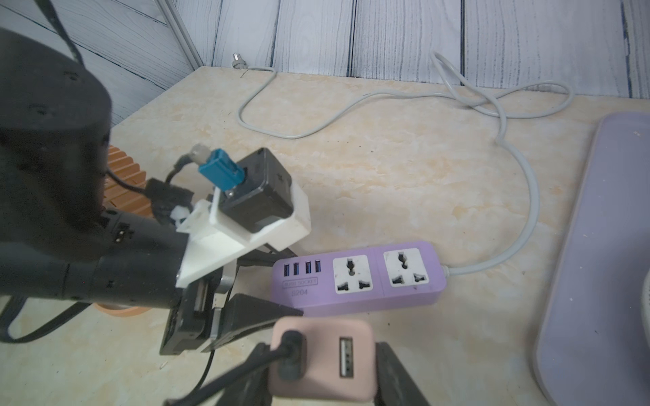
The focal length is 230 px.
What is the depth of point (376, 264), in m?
0.20
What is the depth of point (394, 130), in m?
0.35
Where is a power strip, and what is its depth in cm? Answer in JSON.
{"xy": [389, 276], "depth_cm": 19.4}
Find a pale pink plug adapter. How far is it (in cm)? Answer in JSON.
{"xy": [339, 377], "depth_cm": 7.9}
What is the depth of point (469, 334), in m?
0.19
